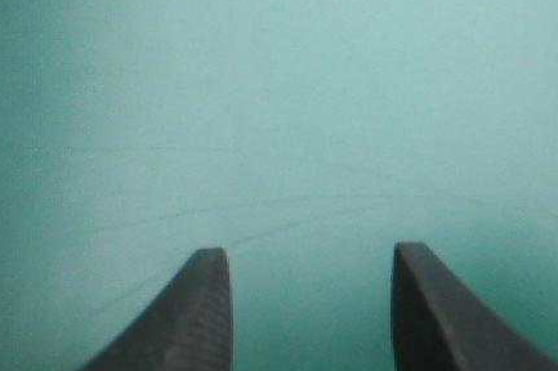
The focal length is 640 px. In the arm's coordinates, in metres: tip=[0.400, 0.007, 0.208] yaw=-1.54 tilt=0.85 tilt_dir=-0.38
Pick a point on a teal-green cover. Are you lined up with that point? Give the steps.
Teal-green cover: at (311, 40)
Where the gripper would land if lowered vertically: (163, 343)
Gap right in the picture: about 0.062 m
Gap up in the picture: about 0.136 m
Picture right, in the arm's axes = (cos(yaw), sin(yaw)) = (cos(-1.54), sin(-1.54)) = (0.031, -1.000)
Picture up, in the arm's axes = (-sin(yaw), cos(yaw)) = (1.000, 0.031)
Move = gap right * picture right + gap up * picture up = 0.062 * (0.031, -1.000) + 0.136 * (1.000, 0.031) = (0.138, -0.058) m
New position = tip + move = (0.400, 0.007) + (0.138, -0.058) = (0.538, -0.051) m
Distance to move = sqrt(0.138^2 + (-0.058)^2) = 0.150 m
Lined up (within 0.02 m)? 0.150 >= 0.02, so no
